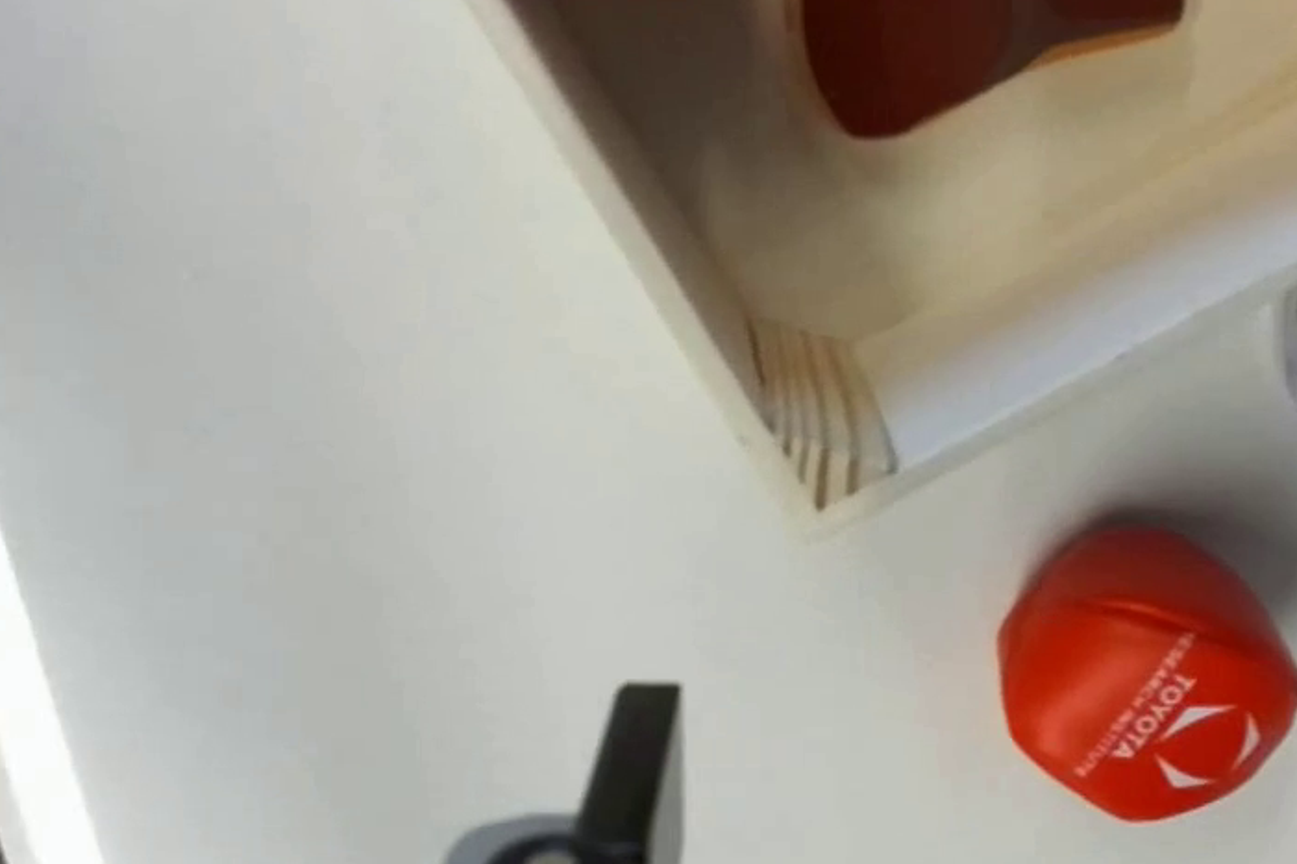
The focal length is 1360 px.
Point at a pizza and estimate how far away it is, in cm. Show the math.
Pixel: (944, 19)
Opposite edges: (802, 24), (1170, 24)
Span in the image = 1170 - 802 = 368 px
Physical span ~ 6.2 cm
Depth = focal length * physical span / span in the image = 1360 * 6.2 / 368 = 22.9 cm
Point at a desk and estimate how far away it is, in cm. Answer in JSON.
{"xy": [332, 372], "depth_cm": 25.5}
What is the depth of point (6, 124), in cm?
23.0
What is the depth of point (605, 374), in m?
0.261
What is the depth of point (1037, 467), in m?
0.280
